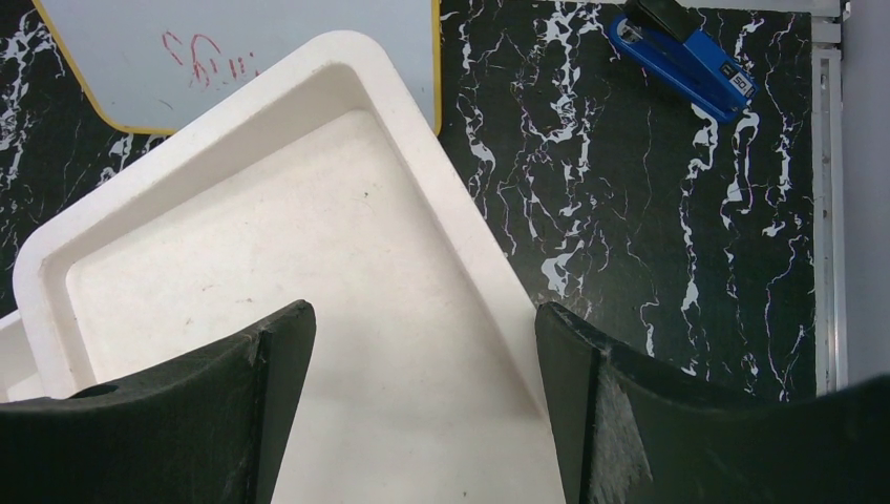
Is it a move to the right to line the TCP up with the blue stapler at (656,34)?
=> yep
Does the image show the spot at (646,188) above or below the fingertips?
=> above
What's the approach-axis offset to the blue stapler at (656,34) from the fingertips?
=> 34.8 cm
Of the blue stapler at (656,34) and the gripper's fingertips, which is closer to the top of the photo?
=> the blue stapler at (656,34)
